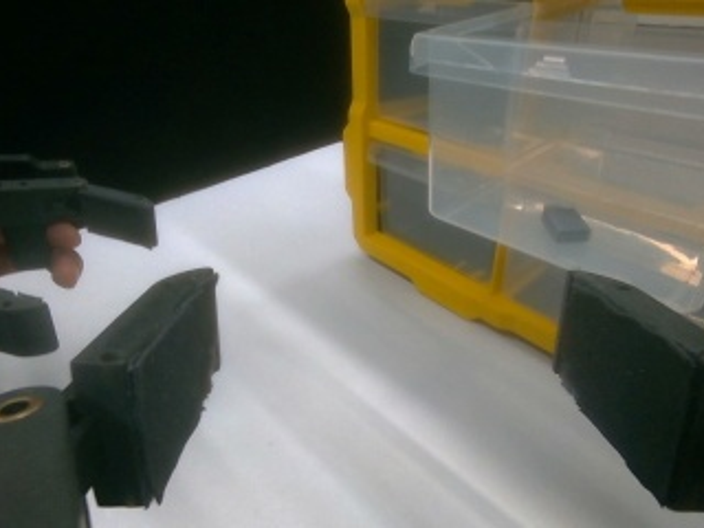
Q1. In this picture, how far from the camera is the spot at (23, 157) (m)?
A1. 0.236 m

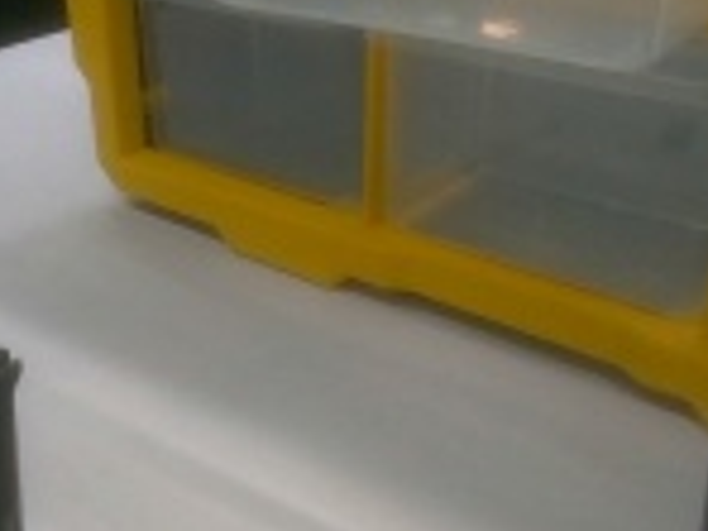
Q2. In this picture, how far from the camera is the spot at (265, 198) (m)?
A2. 0.391 m

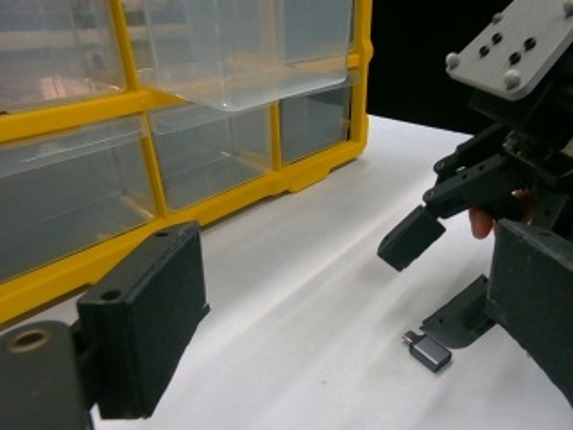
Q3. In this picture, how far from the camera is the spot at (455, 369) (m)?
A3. 0.202 m

